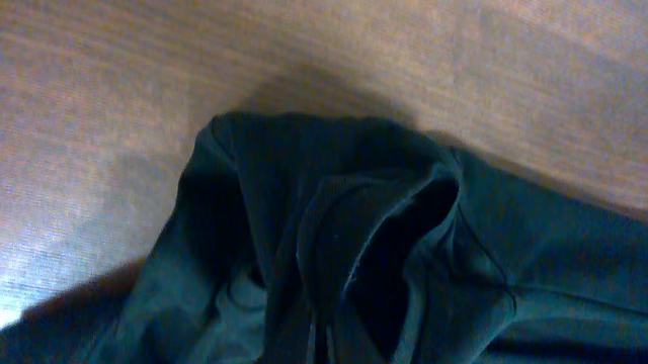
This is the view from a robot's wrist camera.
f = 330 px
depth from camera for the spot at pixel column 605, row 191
The camera is 249 mm from the spot at pixel column 605, row 191.
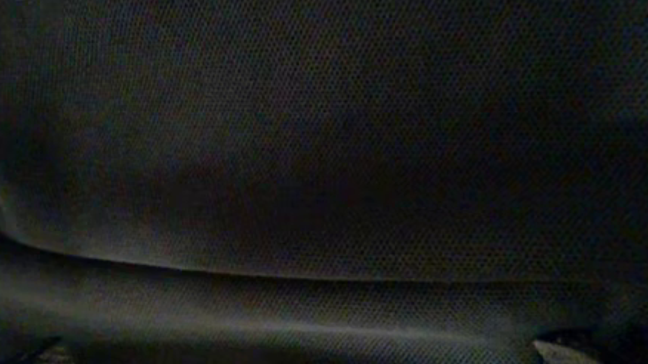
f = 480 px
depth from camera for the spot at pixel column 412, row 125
The camera is 91 mm from the spot at pixel column 412, row 125.
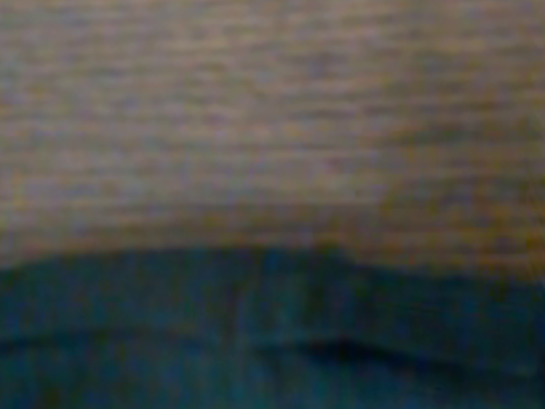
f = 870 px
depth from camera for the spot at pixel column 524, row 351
The camera is 123 mm from the spot at pixel column 524, row 351.
